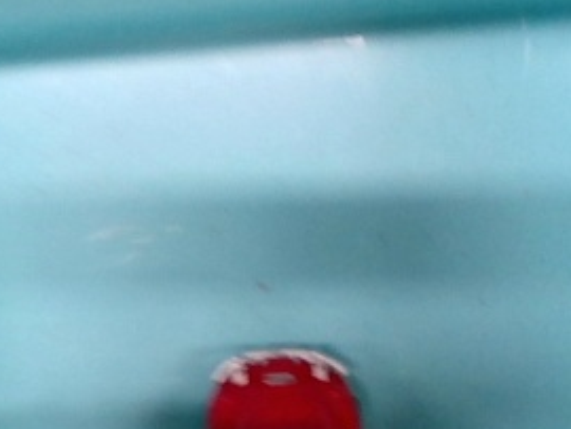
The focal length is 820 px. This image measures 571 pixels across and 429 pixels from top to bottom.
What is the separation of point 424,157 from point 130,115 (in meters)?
0.09

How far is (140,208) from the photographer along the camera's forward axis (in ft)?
0.81

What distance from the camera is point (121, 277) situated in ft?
0.82

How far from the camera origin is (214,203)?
0.814ft

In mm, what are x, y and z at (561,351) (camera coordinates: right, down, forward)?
(85, 43, 257)

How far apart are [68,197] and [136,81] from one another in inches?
1.61

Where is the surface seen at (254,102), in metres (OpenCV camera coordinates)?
(-0.010, -0.033, 0.245)

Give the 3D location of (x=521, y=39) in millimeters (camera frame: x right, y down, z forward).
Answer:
(68, -51, 245)

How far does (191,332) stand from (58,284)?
0.144 feet

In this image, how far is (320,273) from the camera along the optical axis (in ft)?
0.83

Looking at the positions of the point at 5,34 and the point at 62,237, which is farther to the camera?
the point at 62,237

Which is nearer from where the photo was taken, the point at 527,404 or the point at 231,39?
the point at 231,39

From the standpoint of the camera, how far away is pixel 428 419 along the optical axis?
0.26 metres

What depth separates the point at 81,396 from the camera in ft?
0.83

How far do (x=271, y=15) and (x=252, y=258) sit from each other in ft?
0.24

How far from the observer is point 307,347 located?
25.4cm

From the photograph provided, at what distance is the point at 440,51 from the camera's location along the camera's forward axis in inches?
9.64

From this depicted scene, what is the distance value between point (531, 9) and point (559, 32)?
13 millimetres

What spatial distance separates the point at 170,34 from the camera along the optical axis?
23.5 centimetres

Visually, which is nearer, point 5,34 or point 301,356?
point 5,34

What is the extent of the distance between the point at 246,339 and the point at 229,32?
0.09 meters
